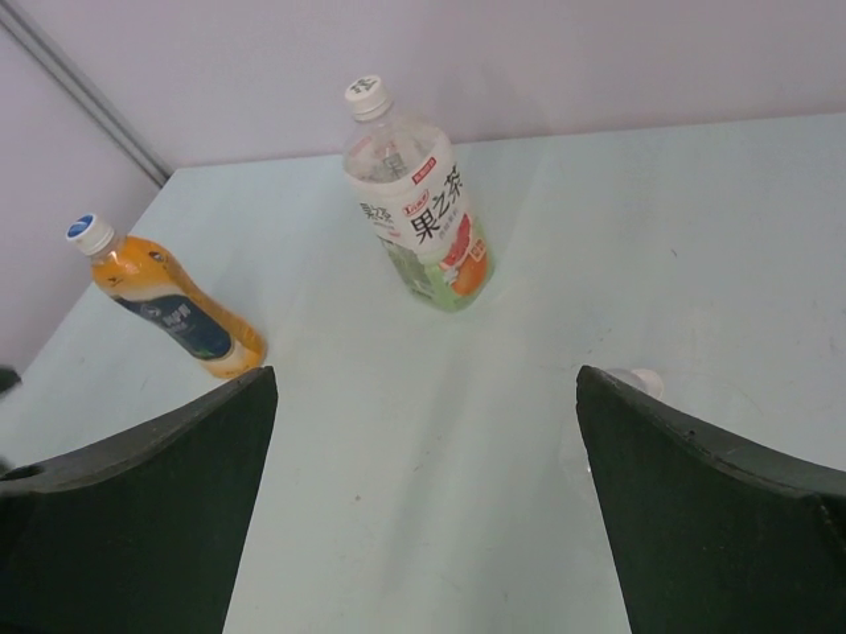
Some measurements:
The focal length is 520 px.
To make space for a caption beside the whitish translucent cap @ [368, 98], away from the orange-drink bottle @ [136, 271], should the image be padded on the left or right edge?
right

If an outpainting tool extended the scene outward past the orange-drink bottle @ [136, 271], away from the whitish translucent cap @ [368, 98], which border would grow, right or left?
left

